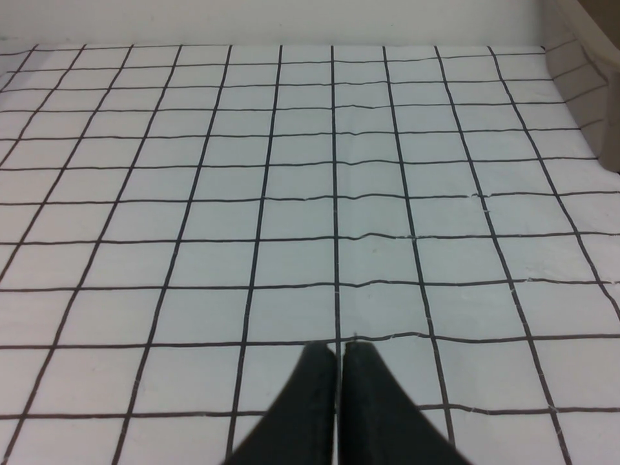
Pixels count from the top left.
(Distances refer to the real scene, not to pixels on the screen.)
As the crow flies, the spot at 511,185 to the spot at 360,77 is 16.6 centimeters.
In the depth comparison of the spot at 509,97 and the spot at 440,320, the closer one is the spot at 440,320.
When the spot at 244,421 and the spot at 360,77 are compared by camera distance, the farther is the spot at 360,77.
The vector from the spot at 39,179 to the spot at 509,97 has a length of 33.4 centimeters.
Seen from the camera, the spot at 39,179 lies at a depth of 38.0 centimeters.
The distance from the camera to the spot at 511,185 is 35.9 centimeters.
